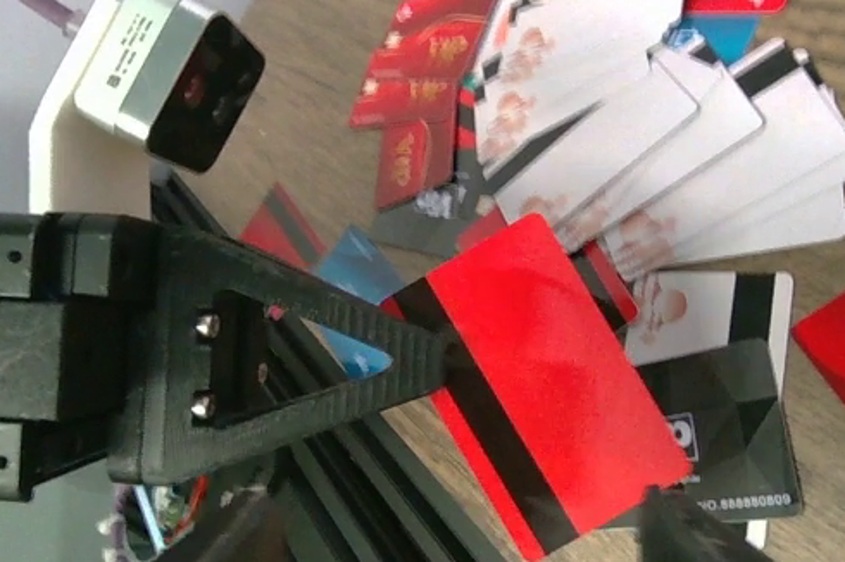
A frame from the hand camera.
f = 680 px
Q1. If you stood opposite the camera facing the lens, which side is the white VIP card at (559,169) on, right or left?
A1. Left.

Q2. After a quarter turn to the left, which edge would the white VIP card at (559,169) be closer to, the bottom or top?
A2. Top.

